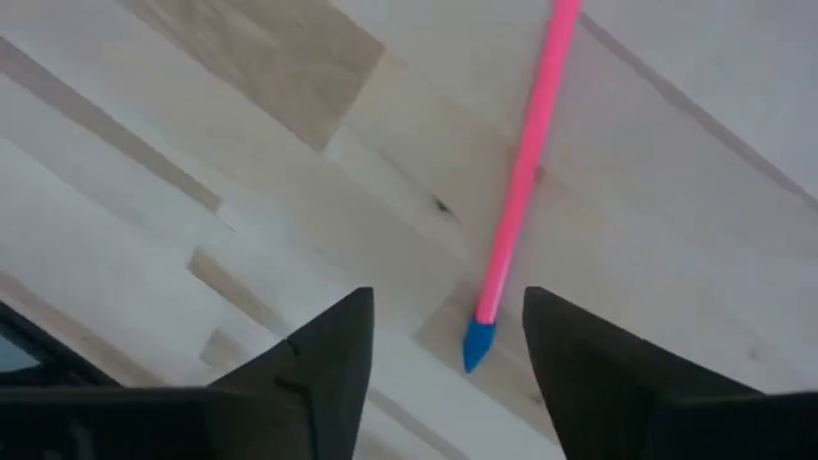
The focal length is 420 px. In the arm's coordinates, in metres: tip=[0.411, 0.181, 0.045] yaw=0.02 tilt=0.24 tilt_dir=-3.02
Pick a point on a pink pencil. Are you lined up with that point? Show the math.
Pink pencil: at (523, 179)
Spot straight below the gripper: (470, 230)
Offset right in the picture ≈ 0.017 m
Offset up in the picture ≈ 0.021 m
Picture right, in the arm's axes = (cos(yaw), sin(yaw)) = (cos(0.02), sin(0.02)) = (1.000, 0.020)
Picture up, in the arm's axes = (-sin(yaw), cos(yaw)) = (-0.020, 1.000)
Move = offset right × picture right + offset up × picture up = 0.017 × (1.000, 0.020) + 0.021 × (-0.020, 1.000) = (0.017, 0.021) m
New position = tip + move = (0.411, 0.181) + (0.017, 0.021) = (0.428, 0.202) m
Length of the move = √(0.017² + 0.021²) = 0.027 m
Lined up (within 0.02 m)? 0.027 ≥ 0.02, so no
